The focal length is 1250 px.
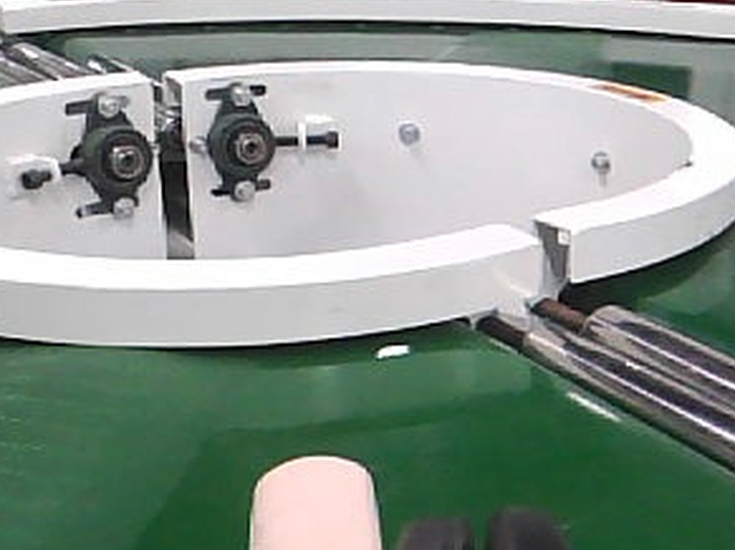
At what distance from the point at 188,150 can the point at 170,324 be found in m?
0.533

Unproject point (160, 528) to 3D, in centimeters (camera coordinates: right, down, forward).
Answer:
(-7.8, 9.6, 48.0)

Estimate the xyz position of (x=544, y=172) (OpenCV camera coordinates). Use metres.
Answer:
(0.157, -0.091, 1.102)

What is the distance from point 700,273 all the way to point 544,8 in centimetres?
100.0

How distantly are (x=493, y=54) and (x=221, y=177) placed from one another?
478mm

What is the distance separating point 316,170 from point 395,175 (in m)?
0.073

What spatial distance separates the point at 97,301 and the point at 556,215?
259 mm

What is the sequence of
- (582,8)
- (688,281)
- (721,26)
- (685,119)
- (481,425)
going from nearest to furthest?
(481,425) → (688,281) → (685,119) → (721,26) → (582,8)

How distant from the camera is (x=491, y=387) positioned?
59.0 cm

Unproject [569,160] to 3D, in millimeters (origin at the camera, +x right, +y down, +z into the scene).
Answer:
(177, -101, 1083)

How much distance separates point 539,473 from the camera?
0.513 m

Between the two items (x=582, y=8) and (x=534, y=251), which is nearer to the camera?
(x=534, y=251)

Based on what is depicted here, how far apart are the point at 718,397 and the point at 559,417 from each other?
8.0cm

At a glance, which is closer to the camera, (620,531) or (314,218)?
(620,531)

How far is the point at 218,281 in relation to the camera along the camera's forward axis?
0.626 m

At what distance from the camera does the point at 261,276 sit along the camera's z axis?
2.067 feet

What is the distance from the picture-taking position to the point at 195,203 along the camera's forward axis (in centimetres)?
115.3

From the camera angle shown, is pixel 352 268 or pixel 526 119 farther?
pixel 526 119

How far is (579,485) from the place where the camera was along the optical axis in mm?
503

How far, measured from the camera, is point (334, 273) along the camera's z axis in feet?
2.067

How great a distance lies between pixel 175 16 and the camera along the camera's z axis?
1668mm

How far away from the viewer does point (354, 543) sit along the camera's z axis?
36.1 cm

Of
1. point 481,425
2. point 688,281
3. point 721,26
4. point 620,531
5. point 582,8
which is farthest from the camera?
point 582,8
